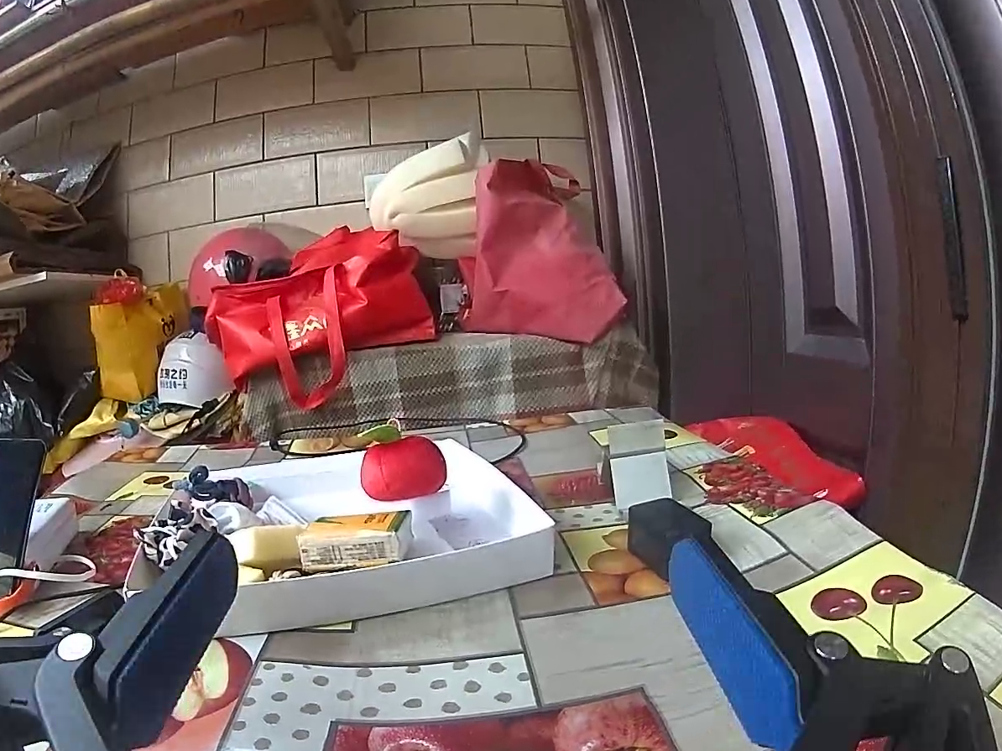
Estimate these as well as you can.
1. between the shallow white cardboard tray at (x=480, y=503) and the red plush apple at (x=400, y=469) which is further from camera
The shallow white cardboard tray.
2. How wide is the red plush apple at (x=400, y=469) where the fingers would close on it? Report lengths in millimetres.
Roughly 46 millimetres.
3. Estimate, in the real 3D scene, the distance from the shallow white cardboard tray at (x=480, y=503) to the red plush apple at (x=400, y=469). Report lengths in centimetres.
Roughly 12.9 centimetres.
